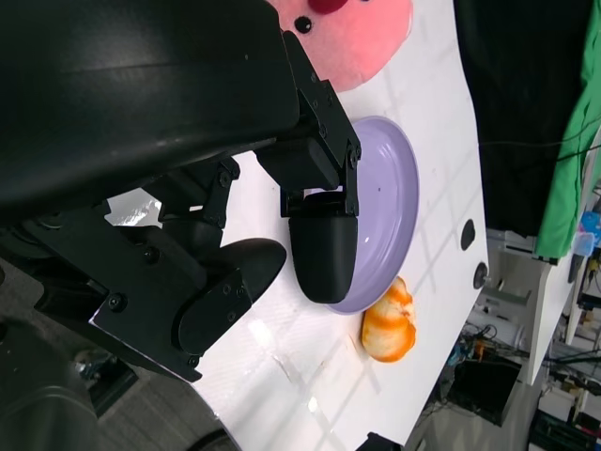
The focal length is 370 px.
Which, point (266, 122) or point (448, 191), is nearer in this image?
point (266, 122)

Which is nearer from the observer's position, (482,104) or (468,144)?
(468,144)

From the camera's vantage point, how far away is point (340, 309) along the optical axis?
14.67 inches

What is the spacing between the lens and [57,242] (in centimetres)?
6.9

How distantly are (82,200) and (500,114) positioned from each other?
93.6 centimetres

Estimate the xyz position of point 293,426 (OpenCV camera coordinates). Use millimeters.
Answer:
(-13, 212, 391)

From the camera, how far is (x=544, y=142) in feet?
2.69

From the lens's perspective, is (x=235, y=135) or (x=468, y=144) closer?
(x=235, y=135)

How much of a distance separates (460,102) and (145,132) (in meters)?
0.56

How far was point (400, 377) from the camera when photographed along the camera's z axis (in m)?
0.57

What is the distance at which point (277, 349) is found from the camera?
348 mm

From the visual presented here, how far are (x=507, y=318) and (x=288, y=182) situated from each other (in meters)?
2.95

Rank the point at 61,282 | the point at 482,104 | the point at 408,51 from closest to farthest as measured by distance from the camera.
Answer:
the point at 61,282
the point at 408,51
the point at 482,104

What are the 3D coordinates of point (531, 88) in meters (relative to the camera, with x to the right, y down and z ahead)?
(0.470, -0.284, 0.765)

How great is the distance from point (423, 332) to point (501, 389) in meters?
2.41

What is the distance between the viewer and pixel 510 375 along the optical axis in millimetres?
2551

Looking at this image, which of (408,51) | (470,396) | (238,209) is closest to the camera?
(238,209)

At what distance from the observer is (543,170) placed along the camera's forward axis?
859 mm

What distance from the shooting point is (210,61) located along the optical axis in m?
0.07

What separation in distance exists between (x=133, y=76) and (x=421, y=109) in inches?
17.67

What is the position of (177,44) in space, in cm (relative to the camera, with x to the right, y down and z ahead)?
(-2.4, -3.4, 6.9)

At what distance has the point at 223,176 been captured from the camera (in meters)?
0.12

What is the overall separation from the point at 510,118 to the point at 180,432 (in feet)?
4.16
